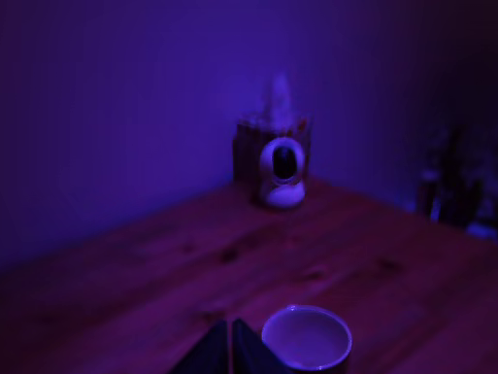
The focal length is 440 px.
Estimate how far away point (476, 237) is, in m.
0.662
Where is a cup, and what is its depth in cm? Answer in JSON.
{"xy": [308, 337], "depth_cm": 45.0}
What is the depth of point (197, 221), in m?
0.786
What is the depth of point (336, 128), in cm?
103.8
